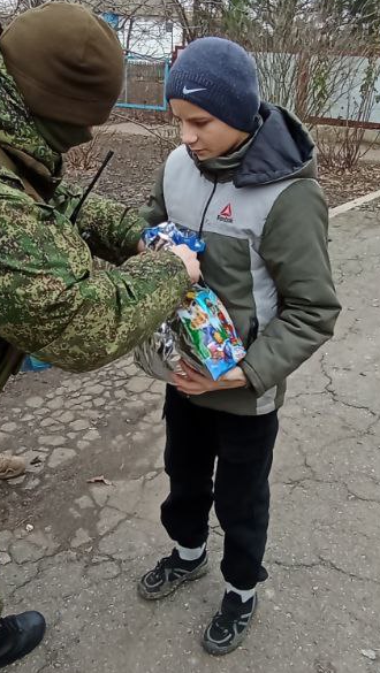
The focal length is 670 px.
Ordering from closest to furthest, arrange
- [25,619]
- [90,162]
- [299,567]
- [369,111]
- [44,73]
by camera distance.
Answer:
[44,73] < [25,619] < [299,567] < [90,162] < [369,111]

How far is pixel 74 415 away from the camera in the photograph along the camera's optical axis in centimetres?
330

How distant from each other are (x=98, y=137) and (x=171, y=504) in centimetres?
1092

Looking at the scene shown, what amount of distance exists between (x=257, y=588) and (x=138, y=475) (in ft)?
2.49

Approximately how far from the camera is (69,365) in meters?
1.31

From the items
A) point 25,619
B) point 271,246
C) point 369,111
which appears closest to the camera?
point 271,246

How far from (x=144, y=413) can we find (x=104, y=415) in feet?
0.67

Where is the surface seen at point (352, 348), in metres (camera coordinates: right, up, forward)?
(1.02, -0.07, 4.23)

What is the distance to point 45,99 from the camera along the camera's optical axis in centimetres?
125

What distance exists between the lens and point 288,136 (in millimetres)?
1645

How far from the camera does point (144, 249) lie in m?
1.71

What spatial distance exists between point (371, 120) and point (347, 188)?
3998 millimetres

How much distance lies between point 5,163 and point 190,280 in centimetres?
49

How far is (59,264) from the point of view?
3.97 ft

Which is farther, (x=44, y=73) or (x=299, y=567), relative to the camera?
(x=299, y=567)

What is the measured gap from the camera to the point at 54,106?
126cm

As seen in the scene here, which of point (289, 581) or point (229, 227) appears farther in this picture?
point (289, 581)

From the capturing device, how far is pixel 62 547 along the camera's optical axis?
8.01 feet

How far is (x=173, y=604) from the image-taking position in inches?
87.5

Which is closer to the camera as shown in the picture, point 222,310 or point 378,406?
point 222,310

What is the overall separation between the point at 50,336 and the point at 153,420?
210 cm

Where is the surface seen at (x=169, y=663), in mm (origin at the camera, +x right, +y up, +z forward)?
(-62, -966, 2000)

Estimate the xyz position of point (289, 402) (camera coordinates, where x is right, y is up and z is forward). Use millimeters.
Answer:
(521, -341, 3543)
